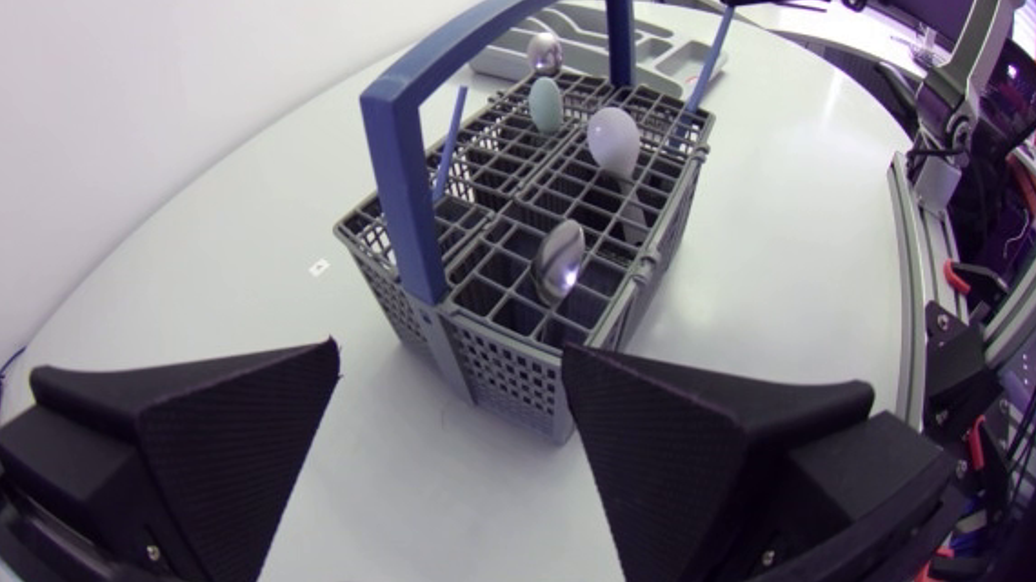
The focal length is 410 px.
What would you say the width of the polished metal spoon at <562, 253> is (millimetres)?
Around 18mm

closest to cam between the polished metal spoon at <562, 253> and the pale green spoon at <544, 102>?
The polished metal spoon

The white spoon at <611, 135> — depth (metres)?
Around 0.186m

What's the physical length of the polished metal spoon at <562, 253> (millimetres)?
Around 34mm

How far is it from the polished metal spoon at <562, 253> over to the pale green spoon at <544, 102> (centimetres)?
Around 11.4cm

